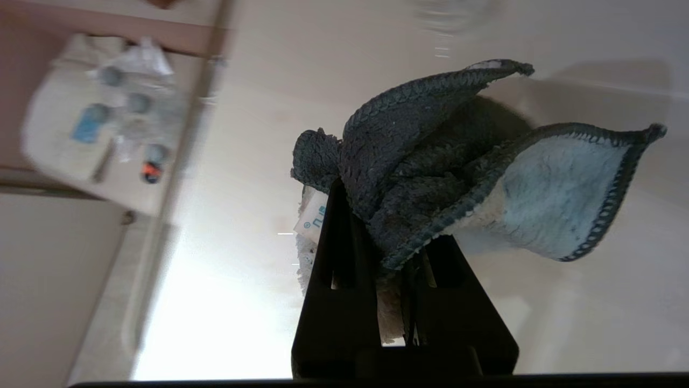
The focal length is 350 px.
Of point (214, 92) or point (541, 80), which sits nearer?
point (541, 80)

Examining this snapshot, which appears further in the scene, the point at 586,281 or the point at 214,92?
the point at 214,92

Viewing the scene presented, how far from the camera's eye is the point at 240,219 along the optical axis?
321 millimetres

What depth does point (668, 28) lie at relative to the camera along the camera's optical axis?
0.766ft

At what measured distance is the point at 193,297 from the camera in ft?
1.050

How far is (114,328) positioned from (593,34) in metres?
1.684

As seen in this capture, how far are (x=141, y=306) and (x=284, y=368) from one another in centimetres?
17.1

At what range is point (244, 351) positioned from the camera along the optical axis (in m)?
0.297

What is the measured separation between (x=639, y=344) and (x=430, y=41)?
0.884 ft

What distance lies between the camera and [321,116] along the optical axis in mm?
316

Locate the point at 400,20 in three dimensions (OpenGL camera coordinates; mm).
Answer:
(48, 159, -309)

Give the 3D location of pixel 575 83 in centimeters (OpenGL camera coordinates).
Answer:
(16.6, 8.4, -25.1)

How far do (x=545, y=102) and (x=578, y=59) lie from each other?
3.5cm

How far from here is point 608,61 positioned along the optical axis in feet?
0.788

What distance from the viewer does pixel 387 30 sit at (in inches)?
12.23

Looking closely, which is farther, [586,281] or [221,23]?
[221,23]

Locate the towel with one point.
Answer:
(457, 172)

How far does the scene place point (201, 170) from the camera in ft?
1.124
